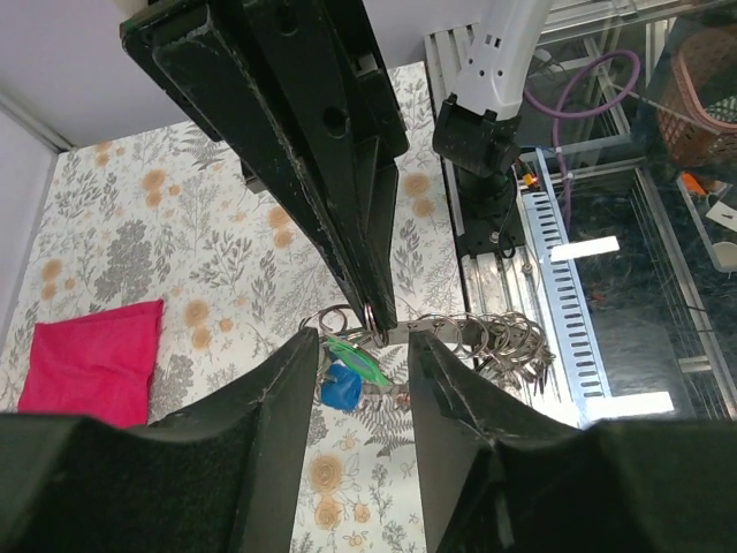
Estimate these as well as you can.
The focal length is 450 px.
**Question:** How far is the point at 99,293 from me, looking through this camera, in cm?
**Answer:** Close to 68.5 cm.

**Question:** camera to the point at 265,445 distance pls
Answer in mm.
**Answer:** It's about 87 mm away.

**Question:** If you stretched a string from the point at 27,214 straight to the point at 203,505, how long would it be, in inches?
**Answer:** It's about 38.0 in.

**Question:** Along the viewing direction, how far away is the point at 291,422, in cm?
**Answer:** It's 11.5 cm away.

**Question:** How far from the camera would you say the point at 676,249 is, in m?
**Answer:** 0.506 m.

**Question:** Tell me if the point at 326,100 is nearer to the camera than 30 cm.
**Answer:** yes

